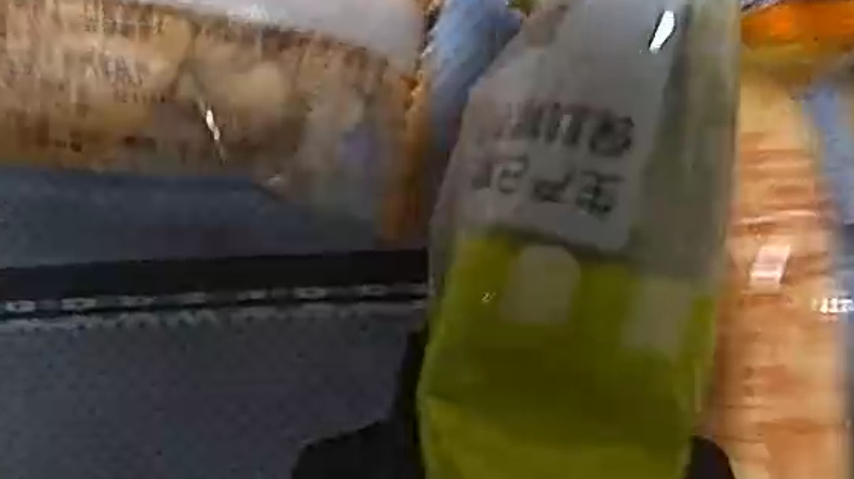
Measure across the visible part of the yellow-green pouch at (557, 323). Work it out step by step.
Real size ≈ 2.7 cm
Opposite edges: (434, 308), (713, 343)
Size in the image = √((713 − 434)² + (343 − 308)²) = 281 px
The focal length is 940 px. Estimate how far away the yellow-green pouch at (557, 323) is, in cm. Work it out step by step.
Distance = focal length × real size ÷ size in the image = 940 × 2.7 ÷ 281 = 9.0 cm
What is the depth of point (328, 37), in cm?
12.5
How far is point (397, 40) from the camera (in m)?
0.13
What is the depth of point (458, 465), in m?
0.08
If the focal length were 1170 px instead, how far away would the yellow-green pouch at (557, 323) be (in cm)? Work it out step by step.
Distance = focal length × real size ÷ size in the image = 1170 × 2.7 ÷ 281 = 11.2 cm
